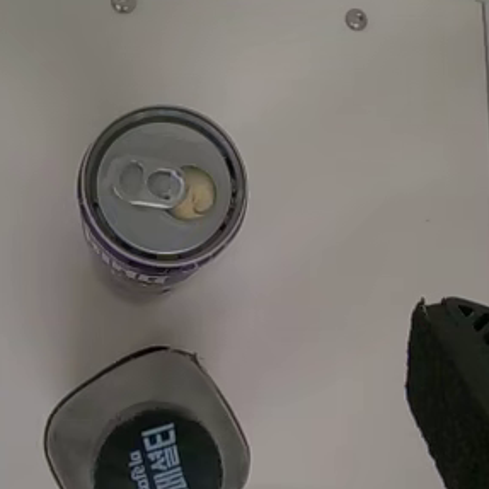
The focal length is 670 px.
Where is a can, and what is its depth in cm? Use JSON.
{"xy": [161, 193], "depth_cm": 22.2}
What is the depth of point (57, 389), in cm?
35.3
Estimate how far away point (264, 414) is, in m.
0.371
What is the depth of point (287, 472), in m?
0.369
